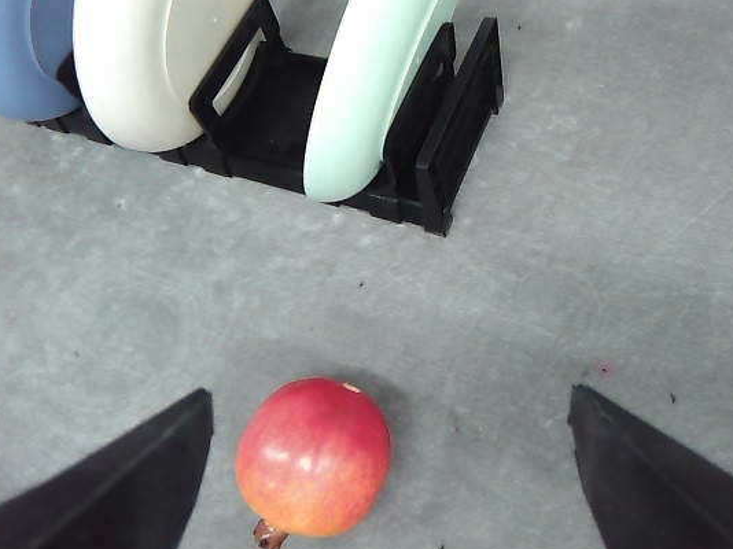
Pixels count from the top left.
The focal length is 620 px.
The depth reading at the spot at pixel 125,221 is 0.487 metres.
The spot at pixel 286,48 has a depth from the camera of 0.502 metres.
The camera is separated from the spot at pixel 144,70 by 0.367 metres.
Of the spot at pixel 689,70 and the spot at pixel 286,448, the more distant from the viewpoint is the spot at pixel 689,70.
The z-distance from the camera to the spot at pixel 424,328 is 0.391 metres.
